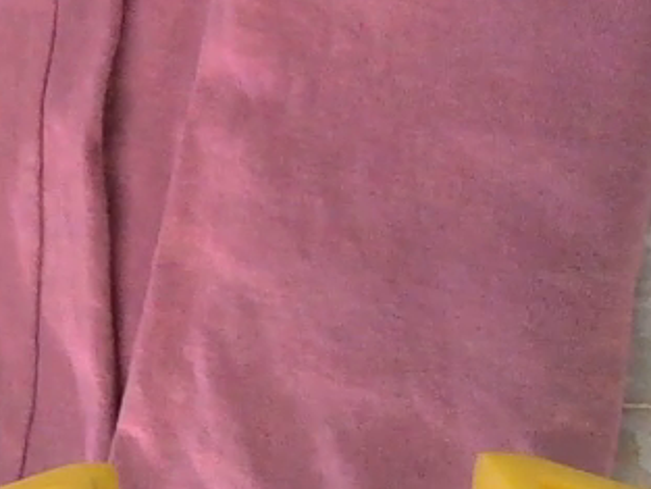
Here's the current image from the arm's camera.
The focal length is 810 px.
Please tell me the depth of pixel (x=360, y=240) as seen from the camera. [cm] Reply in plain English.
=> Seen from the camera, pixel (x=360, y=240) lies at a depth of 15.6 cm.
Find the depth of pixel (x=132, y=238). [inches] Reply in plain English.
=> The distance between the lens and pixel (x=132, y=238) is 7.2 in.
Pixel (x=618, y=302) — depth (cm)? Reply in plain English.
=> The z-distance from the camera to pixel (x=618, y=302) is 13.6 cm.
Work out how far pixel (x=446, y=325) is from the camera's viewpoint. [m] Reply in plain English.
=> Pixel (x=446, y=325) is at a depth of 0.149 m.
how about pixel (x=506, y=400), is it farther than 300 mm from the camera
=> no
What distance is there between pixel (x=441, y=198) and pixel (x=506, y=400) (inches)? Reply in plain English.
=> Taking depth into account, pixel (x=441, y=198) and pixel (x=506, y=400) are 1.5 in apart.
